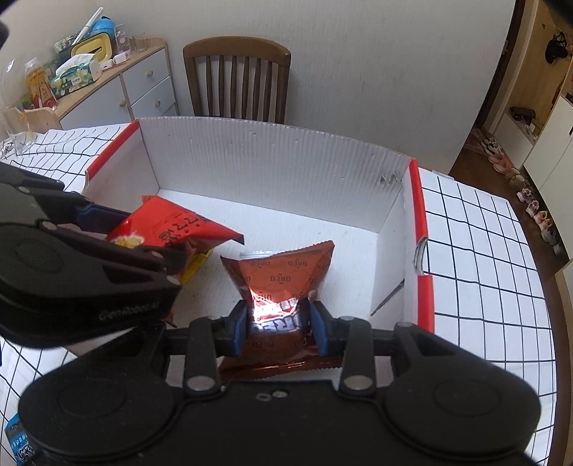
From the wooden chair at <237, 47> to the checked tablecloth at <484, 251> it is 935 millimetres.
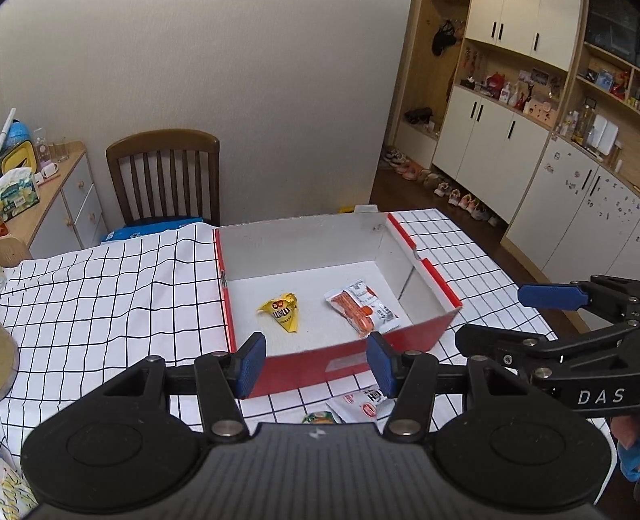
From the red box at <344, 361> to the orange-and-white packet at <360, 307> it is 112 millimetres.
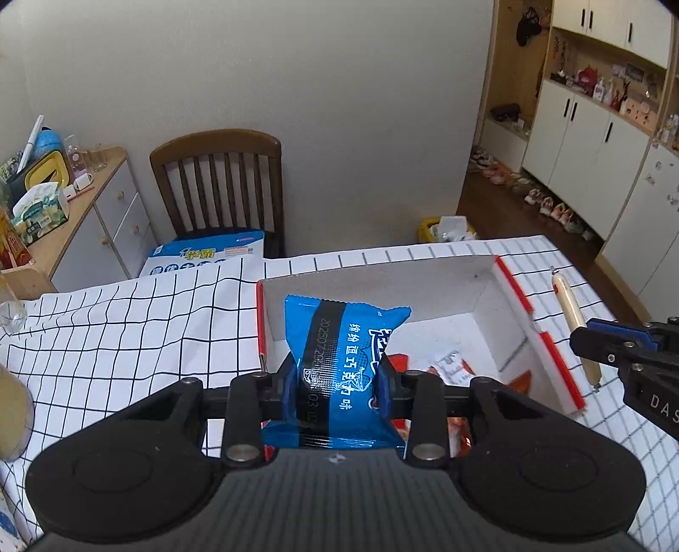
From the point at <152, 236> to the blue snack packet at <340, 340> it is 1122 millimetres.
